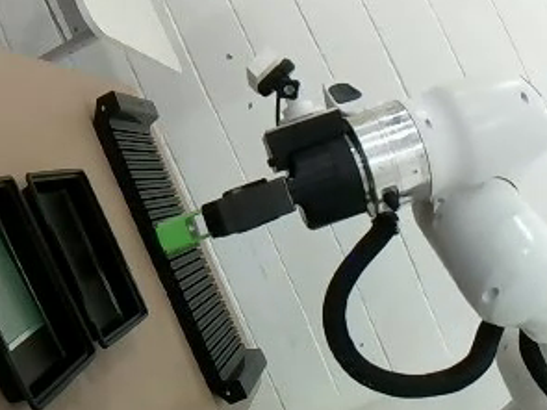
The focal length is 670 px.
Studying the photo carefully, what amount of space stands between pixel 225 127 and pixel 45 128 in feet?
4.58

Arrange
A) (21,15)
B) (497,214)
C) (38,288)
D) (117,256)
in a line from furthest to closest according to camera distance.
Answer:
1. (21,15)
2. (117,256)
3. (38,288)
4. (497,214)

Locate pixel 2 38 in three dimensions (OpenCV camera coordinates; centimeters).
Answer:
(-95.2, -62.2, 222.9)

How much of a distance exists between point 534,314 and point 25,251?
455mm

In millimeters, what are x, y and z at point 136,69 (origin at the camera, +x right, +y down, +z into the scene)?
(-446, -455, 2163)

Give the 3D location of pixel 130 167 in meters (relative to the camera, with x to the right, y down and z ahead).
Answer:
(-0.200, -0.055, 0.932)

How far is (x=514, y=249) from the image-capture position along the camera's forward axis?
1.697 ft

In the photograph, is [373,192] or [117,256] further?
[117,256]

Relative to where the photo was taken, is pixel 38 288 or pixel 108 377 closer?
pixel 38 288

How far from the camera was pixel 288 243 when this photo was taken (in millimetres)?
2138

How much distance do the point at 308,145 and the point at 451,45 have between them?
5.291 feet

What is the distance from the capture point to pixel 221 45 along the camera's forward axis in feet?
7.00

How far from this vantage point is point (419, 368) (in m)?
2.10

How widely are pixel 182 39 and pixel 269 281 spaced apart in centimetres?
83.8

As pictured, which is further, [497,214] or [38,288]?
[38,288]

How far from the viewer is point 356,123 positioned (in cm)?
53.7

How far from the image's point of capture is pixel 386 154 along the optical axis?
53.0 centimetres

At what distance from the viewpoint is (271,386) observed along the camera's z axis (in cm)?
216.5

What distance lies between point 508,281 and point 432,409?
5.449ft

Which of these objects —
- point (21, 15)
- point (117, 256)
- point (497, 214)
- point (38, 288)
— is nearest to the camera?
point (497, 214)

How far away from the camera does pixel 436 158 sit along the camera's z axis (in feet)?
1.76

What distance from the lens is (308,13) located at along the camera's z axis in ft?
6.78

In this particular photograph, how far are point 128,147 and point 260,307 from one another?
1283 mm
